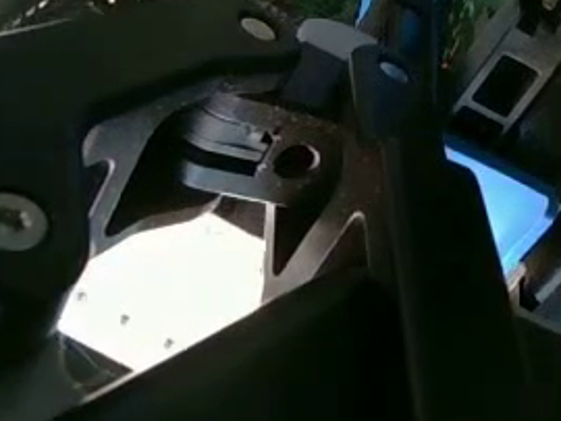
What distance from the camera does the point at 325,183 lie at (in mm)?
115

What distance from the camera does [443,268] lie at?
3.24 inches

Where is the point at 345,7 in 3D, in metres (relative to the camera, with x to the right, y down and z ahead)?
(0.036, -0.114, 0.452)

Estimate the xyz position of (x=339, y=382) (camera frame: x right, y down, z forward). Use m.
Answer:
(0.005, 0.015, 0.076)

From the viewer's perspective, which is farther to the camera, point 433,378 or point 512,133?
point 512,133

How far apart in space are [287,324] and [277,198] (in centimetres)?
3.6

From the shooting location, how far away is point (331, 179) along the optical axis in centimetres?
11.5

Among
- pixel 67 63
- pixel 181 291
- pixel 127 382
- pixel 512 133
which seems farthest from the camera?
pixel 181 291

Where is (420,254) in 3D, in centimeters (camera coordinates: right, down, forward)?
(1.4, 0.4, 8.3)

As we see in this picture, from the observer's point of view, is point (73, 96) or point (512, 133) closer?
point (73, 96)

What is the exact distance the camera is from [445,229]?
8.8 centimetres

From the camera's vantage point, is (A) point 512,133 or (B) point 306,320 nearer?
(B) point 306,320

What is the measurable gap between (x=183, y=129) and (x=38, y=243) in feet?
0.127

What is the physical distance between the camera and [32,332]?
0.073 meters

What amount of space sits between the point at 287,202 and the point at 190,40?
0.085 ft

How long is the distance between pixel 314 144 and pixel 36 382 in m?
0.051

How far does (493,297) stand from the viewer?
0.267 ft

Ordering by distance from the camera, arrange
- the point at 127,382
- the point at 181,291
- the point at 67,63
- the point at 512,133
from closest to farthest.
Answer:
1. the point at 127,382
2. the point at 67,63
3. the point at 512,133
4. the point at 181,291

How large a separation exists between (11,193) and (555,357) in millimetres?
56

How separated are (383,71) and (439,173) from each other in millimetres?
24

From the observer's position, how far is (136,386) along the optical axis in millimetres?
70

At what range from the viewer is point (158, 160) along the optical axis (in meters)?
0.109

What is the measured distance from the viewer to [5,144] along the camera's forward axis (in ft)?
0.264
